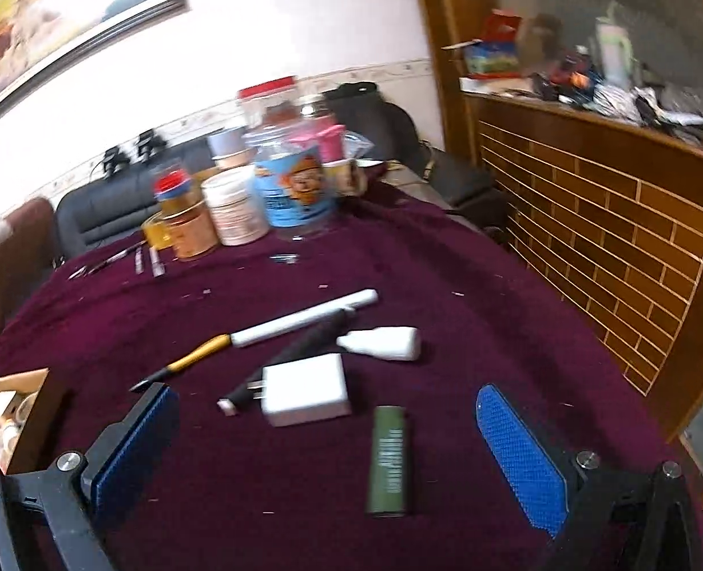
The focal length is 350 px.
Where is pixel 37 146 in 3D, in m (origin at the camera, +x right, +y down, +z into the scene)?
(-1.749, -0.790, 1.264)

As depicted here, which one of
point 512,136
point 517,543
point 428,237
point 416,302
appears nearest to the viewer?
point 517,543

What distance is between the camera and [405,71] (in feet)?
5.190

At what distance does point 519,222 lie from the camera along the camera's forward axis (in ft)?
3.594

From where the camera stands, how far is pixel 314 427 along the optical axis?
0.799ft

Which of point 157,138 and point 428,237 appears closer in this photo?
point 428,237

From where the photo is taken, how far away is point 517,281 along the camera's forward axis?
0.307 meters

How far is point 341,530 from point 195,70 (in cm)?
184.3

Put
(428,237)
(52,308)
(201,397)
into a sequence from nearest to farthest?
(201,397) → (428,237) → (52,308)

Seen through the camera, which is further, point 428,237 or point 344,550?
point 428,237

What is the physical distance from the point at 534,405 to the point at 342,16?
1.842m

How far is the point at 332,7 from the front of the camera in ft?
4.411

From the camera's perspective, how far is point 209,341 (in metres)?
0.348

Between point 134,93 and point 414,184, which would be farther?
point 134,93

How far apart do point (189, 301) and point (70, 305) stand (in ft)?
0.974

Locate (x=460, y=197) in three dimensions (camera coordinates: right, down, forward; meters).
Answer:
(0.372, -0.294, 1.126)

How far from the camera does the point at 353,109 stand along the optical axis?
1455 mm

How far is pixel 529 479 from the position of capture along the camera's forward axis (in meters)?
0.074

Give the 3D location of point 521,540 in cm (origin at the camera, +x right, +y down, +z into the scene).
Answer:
(10.0, 14.5, 14.4)

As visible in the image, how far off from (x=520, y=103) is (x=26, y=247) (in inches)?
85.85

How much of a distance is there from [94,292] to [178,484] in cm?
46.2

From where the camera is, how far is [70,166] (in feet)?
4.562

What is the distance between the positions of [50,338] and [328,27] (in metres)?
1.729
